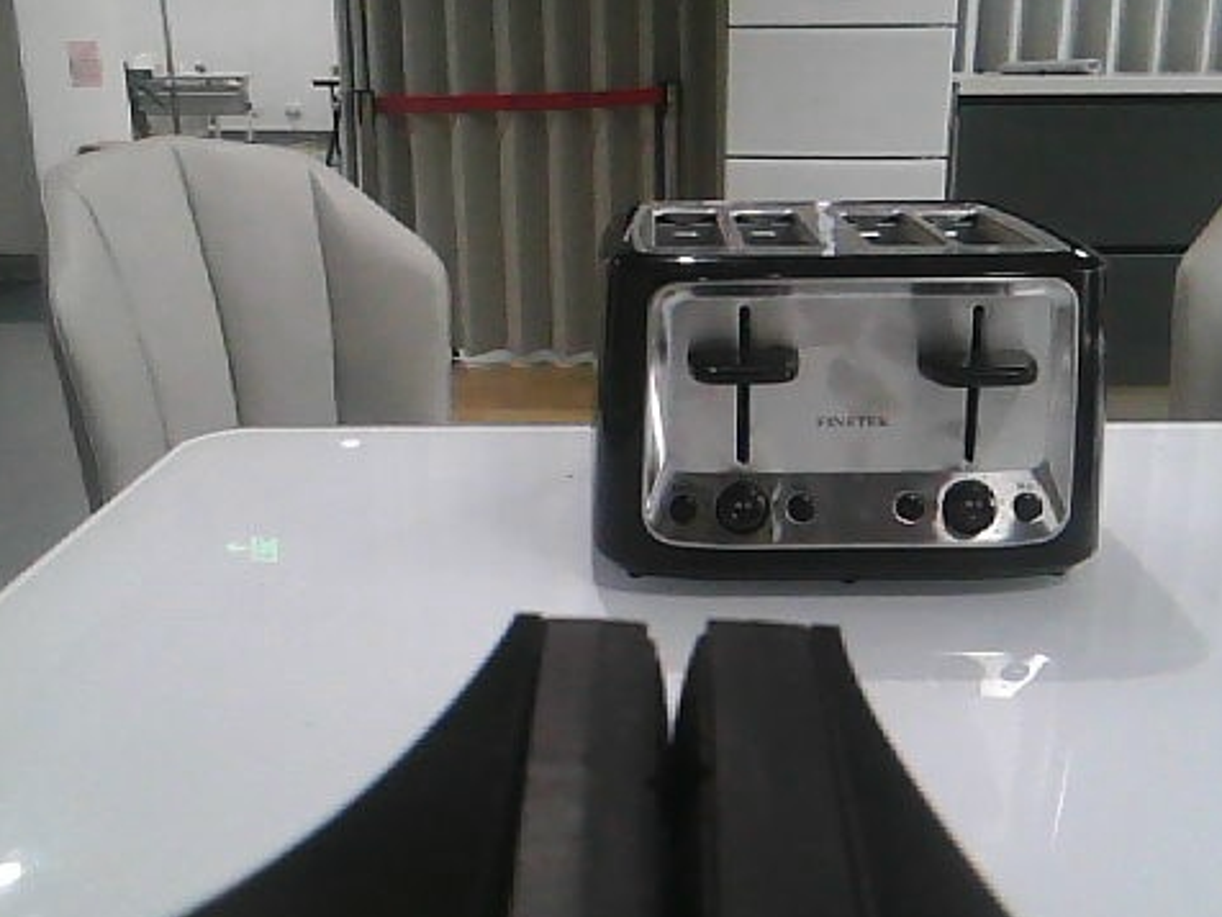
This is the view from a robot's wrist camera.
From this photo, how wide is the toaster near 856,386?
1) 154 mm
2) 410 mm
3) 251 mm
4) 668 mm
3)
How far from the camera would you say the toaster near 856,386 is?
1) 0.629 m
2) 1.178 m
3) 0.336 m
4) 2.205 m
1)
